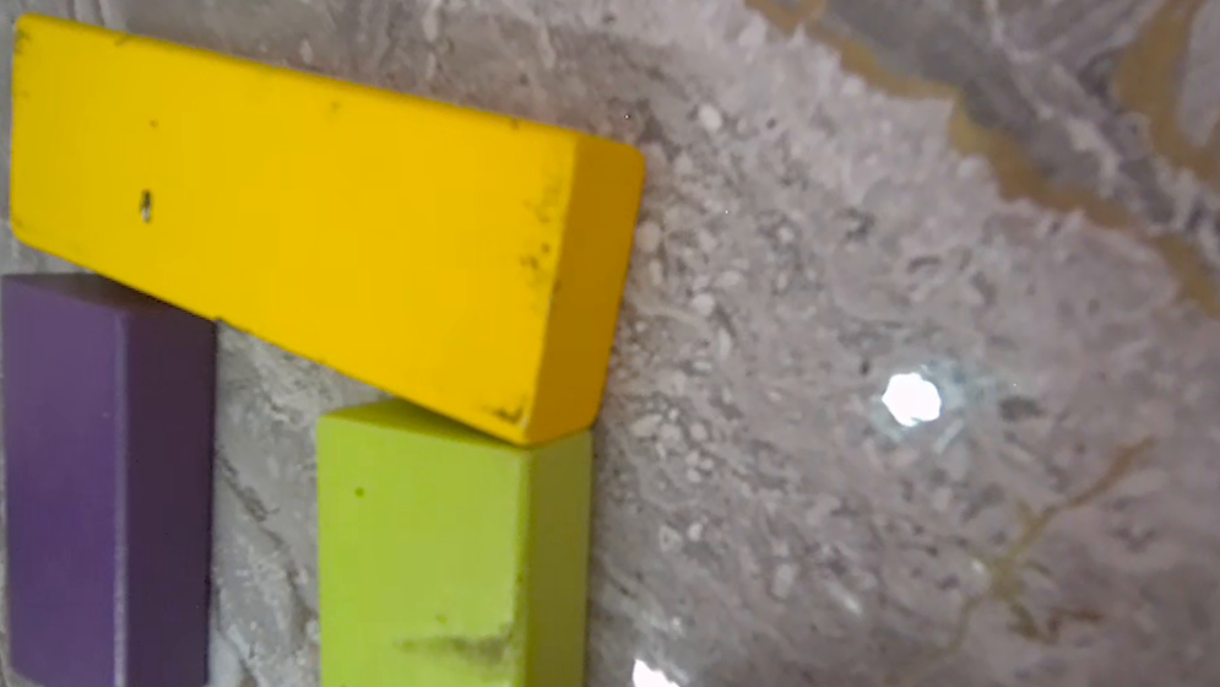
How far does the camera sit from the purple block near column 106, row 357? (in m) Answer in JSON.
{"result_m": 0.113}
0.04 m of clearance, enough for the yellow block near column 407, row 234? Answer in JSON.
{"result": true}
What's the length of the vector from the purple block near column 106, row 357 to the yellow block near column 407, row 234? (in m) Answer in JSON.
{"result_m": 0.056}
